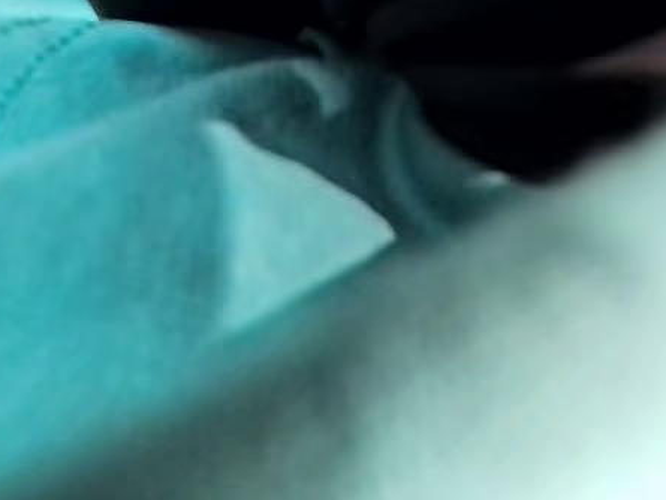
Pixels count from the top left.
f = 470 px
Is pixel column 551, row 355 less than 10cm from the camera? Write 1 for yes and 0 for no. 1
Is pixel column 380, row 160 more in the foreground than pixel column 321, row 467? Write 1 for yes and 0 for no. 0
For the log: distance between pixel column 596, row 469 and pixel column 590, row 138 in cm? 4.2cm.
